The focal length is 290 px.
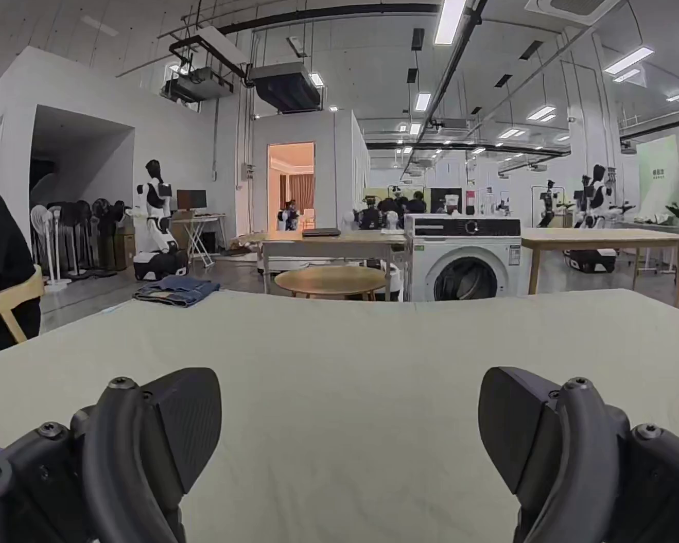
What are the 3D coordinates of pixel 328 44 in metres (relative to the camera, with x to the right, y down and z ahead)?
(-0.317, -5.634, 5.829)

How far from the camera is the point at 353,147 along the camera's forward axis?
613.7 centimetres

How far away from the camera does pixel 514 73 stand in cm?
642.0

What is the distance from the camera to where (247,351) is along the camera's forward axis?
637 millimetres

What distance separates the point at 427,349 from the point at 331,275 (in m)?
1.407

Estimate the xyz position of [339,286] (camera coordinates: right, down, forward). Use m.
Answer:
(0.000, 0.089, 1.724)

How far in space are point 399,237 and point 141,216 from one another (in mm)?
3215

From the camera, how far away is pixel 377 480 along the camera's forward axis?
30.1cm

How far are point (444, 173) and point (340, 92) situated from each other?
13.550ft

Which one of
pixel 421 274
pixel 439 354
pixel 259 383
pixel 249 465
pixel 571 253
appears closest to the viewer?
pixel 249 465

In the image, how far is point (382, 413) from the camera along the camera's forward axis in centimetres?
43.5

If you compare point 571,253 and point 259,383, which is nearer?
point 259,383

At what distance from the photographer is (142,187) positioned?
2946 millimetres

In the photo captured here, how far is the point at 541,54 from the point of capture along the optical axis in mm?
4985

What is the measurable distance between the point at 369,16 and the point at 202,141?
14.832 ft

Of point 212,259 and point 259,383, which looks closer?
point 259,383

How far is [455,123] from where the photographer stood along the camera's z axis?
715.8 centimetres

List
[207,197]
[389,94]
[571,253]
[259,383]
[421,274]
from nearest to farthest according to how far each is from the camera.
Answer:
[259,383], [421,274], [571,253], [207,197], [389,94]

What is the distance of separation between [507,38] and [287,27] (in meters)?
5.343

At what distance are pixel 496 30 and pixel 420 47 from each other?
2056 millimetres

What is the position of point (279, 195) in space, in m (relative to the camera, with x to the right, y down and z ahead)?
(-1.437, -1.787, 6.739)

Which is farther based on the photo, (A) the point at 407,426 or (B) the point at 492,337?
(B) the point at 492,337

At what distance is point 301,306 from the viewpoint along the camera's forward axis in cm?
97.6
